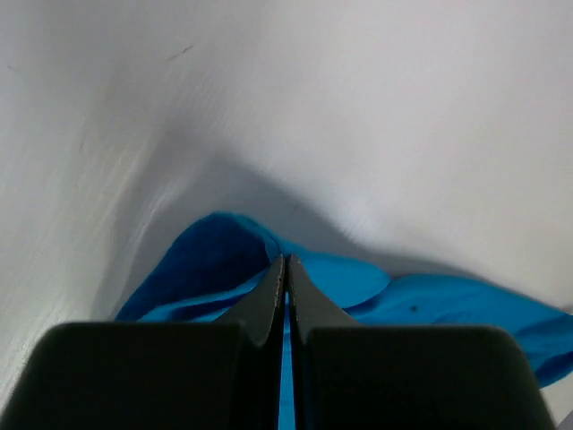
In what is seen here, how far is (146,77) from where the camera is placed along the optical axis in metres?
0.173

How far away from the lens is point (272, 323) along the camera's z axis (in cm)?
7.8

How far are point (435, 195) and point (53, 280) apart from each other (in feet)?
0.894

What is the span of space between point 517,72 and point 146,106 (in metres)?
0.260

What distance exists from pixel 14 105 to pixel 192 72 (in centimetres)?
8.2

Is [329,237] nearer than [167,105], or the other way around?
[167,105]

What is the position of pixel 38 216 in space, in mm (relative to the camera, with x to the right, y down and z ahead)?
(-132, -1, 182)

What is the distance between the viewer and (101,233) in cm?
19.8

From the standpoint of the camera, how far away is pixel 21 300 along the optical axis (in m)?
0.198

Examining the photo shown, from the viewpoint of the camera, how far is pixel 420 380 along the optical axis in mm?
31

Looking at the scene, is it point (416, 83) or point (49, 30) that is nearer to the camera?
point (49, 30)

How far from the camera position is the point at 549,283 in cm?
41.8

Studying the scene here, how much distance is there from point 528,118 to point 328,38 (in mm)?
195

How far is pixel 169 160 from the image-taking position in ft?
0.637

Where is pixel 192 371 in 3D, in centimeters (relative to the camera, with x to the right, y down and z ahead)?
(-0.9, 1.4, 3.2)

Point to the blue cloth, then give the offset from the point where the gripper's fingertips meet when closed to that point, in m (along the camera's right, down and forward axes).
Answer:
(205, 260), offset (-0.052, 0.009, 0.073)

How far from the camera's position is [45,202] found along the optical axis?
180 mm

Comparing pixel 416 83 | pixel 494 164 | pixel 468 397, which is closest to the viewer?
pixel 468 397
